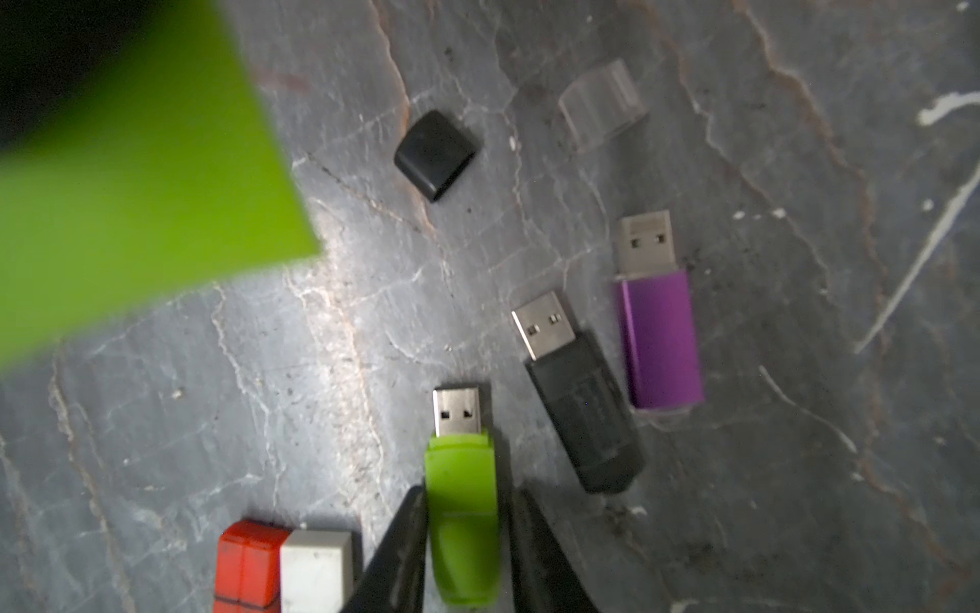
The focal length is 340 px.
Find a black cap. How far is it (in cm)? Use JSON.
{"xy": [437, 153], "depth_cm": 8.5}
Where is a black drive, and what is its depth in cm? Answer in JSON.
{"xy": [577, 404], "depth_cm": 8.6}
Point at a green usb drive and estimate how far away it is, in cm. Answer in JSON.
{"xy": [461, 505], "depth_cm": 8.9}
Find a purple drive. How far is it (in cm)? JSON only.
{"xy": [660, 333], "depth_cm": 8.4}
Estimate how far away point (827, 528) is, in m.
0.093
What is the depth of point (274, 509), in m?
0.102
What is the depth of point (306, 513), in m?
0.101
